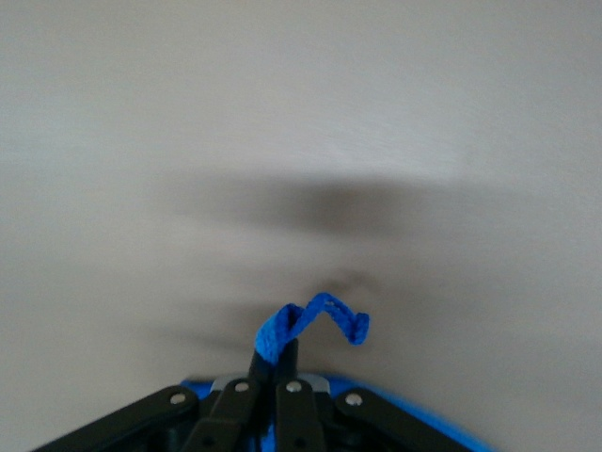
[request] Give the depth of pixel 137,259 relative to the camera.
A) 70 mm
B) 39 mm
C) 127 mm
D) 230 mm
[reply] D
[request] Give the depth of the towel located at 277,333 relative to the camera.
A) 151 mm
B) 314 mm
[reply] A
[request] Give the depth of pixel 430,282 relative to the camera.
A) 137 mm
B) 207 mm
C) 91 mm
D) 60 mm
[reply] B
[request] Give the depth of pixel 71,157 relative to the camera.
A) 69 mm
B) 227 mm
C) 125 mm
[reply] B
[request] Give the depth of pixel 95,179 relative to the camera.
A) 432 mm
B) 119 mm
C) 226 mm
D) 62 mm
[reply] C
